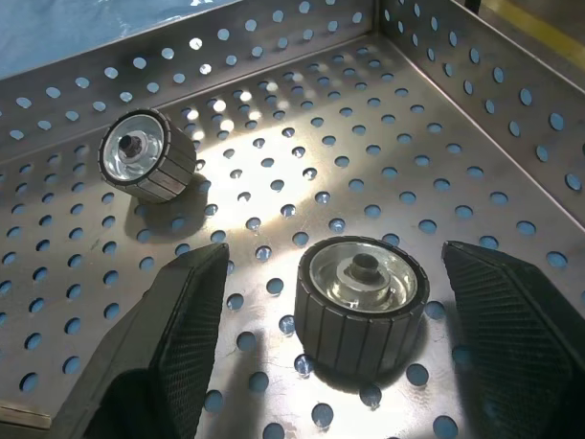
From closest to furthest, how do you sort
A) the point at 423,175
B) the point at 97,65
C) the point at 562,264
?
the point at 562,264, the point at 423,175, the point at 97,65

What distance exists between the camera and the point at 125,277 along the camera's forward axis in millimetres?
151

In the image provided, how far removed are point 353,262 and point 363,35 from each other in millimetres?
168

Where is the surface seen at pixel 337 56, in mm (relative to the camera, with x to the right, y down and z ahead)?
(25, -93, 214)

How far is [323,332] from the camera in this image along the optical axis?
0.350 feet

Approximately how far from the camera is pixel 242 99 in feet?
0.671

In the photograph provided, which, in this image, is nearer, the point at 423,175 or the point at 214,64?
the point at 423,175

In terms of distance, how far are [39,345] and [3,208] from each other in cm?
8.7

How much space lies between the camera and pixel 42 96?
0.630 ft

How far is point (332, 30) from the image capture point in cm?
21.5

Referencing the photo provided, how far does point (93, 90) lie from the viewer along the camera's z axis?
19.7 cm

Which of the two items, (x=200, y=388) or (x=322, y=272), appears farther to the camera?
(x=322, y=272)

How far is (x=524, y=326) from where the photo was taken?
0.069 m

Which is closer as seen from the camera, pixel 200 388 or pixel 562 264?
pixel 200 388

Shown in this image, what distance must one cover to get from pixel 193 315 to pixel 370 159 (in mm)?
115

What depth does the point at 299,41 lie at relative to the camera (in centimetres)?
21.3

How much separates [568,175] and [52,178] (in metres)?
0.230

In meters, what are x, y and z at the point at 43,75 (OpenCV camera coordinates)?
(-0.124, -0.072, 0.186)

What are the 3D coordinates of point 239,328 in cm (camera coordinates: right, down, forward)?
(-1.8, 3.8, 12.9)

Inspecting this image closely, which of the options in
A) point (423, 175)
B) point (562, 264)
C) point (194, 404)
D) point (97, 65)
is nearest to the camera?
point (194, 404)

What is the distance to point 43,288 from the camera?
0.506 ft

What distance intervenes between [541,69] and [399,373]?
0.115 m

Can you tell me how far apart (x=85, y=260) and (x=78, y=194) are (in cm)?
4.2
